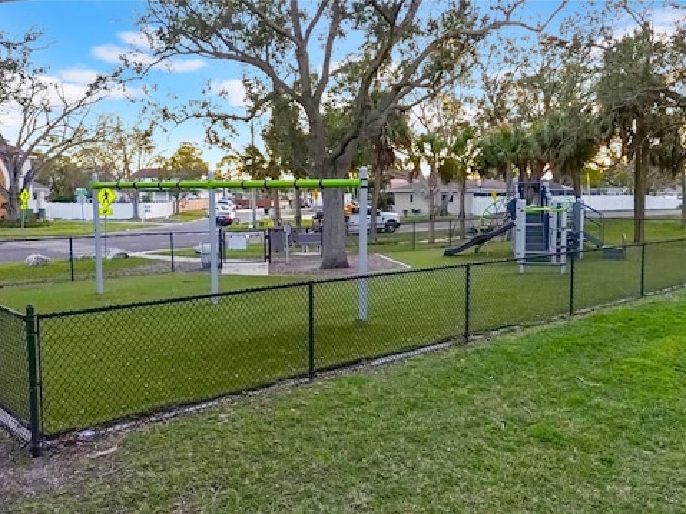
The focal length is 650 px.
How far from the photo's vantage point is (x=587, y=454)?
15.4 ft

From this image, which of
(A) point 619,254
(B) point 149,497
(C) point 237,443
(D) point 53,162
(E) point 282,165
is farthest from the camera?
(D) point 53,162

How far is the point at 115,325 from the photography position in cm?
913

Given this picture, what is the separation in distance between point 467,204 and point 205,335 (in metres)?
57.6

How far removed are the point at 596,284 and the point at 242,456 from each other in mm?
10177

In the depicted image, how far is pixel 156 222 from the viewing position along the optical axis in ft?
171

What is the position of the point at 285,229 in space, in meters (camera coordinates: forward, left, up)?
(20.18, 1.77, 0.84)

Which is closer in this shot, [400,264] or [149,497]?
[149,497]

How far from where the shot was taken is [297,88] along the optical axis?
19.3 meters

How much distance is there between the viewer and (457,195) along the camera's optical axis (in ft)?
209

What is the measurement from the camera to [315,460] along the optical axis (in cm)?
456

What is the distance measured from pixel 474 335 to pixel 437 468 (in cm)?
410

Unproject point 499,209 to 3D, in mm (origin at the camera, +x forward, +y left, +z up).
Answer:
(27511, -6609, 2000)

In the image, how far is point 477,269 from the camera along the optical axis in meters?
15.3

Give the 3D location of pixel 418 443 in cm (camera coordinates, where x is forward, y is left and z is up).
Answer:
(490, -57, -140)

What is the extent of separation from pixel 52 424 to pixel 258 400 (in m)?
1.69

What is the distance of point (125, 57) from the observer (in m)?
17.1

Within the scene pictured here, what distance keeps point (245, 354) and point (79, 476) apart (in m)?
3.16

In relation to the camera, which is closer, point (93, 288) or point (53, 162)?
point (93, 288)

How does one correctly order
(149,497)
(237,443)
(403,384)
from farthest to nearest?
(403,384)
(237,443)
(149,497)

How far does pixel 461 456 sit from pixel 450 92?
31.7 m

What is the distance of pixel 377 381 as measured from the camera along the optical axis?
642 cm

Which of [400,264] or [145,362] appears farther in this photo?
[400,264]
